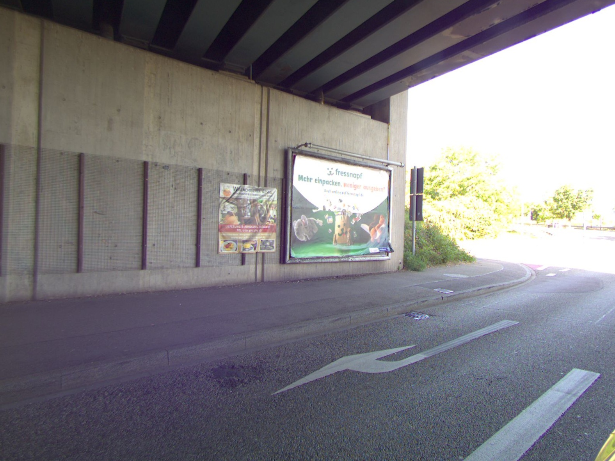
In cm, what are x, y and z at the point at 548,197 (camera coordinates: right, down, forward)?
(3911, -523, 6105)

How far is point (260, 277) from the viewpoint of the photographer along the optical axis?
9.19m

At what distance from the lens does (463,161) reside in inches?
2627

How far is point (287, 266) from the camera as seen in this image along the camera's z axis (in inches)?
377

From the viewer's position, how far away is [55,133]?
263 inches

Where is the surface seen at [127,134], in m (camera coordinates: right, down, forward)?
(-3.34, -1.71, 7.34)

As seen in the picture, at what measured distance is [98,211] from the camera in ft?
23.2

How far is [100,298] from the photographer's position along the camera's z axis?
6.76 m

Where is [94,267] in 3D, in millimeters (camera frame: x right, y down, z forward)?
(-3768, 629, 7067)

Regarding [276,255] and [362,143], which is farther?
[362,143]

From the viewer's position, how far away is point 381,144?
456 inches

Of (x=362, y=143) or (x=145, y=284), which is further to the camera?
(x=362, y=143)

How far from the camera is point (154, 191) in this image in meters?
7.67

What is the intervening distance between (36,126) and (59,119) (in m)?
0.35

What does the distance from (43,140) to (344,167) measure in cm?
669

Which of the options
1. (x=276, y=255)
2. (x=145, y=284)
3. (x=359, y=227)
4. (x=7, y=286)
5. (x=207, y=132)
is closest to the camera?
(x=7, y=286)

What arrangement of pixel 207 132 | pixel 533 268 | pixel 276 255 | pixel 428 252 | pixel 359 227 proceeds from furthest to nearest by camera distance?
1. pixel 533 268
2. pixel 428 252
3. pixel 359 227
4. pixel 276 255
5. pixel 207 132

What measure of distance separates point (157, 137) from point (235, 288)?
129 inches

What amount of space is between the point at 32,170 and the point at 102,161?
3.37 ft

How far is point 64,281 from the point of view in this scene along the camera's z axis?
682 cm

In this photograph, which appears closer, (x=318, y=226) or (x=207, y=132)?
(x=207, y=132)

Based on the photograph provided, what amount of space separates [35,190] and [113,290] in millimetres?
2037

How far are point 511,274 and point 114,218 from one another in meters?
11.8
